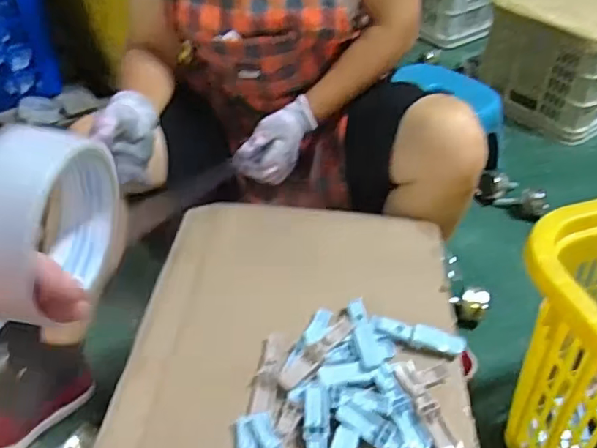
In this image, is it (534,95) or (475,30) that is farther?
(475,30)

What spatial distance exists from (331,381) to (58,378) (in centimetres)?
49.8

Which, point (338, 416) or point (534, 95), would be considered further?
point (534, 95)

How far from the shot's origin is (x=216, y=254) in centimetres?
70.4

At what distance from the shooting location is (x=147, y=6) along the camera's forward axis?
0.864 meters

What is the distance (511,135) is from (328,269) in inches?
48.95

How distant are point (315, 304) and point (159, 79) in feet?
1.350

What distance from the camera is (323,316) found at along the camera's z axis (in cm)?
61.3

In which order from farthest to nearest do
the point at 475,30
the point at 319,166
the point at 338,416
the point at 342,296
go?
1. the point at 475,30
2. the point at 319,166
3. the point at 342,296
4. the point at 338,416

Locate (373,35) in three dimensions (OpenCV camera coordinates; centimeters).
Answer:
(11.1, -27.9, 81.5)

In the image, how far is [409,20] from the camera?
80.6 cm

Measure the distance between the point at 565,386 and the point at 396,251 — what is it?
0.817ft

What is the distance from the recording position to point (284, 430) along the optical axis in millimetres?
518

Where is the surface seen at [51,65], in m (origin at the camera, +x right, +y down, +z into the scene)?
(-0.611, -0.392, 1.362)

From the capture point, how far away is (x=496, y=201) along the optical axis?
4.234 ft

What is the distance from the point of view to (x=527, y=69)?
1.582 metres

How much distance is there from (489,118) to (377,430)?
0.972 m

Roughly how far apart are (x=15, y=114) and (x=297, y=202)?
793mm

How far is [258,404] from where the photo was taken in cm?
54.2

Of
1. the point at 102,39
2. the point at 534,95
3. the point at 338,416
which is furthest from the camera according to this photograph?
the point at 534,95

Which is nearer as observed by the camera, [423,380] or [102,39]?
[423,380]

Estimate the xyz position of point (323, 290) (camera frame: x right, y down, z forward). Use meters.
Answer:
(0.031, 0.084, 0.692)

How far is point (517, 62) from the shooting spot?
160.7cm
